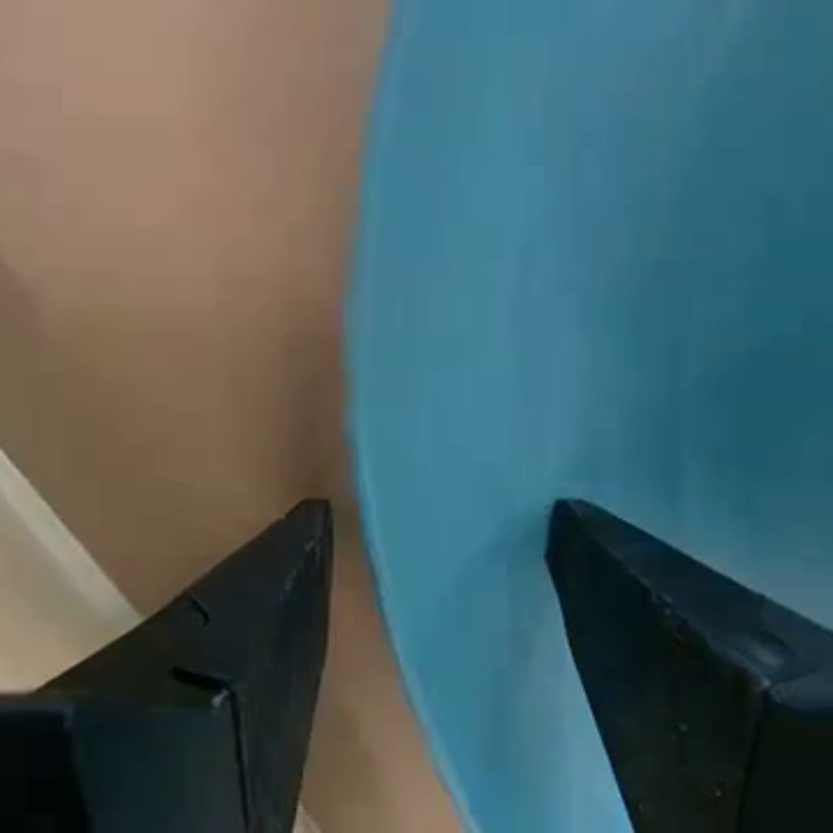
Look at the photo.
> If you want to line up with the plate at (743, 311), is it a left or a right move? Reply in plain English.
Measured against the claw, the plate lies right.
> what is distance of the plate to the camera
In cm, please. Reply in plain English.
The camera sees the plate at a depth of 10.0 cm.
